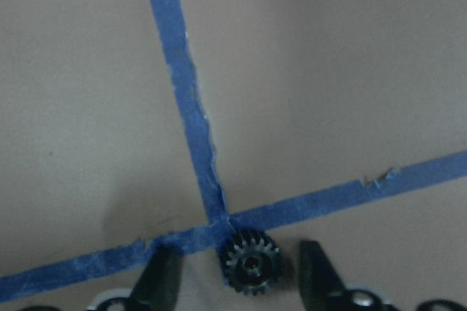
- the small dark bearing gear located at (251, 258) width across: 0.022 m.
